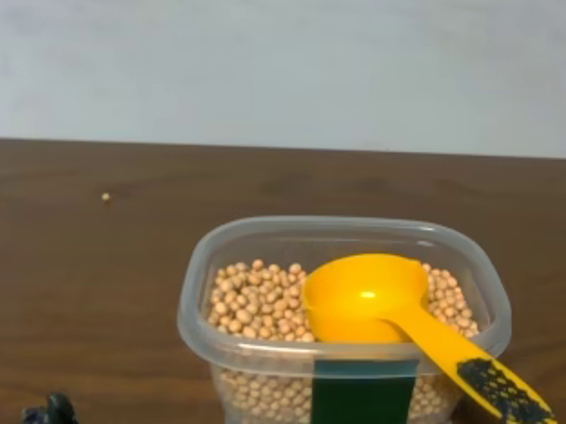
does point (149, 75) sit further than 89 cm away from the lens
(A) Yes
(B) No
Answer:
B
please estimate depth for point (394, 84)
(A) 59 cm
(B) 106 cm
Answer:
A
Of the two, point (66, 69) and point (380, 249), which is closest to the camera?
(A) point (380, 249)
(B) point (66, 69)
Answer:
A
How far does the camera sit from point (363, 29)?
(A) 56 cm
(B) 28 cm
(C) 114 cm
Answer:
A
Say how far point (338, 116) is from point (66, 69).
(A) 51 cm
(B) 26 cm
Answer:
B
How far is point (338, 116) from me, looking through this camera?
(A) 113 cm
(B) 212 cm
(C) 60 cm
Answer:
C
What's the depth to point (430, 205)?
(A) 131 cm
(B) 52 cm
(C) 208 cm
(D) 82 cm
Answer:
B
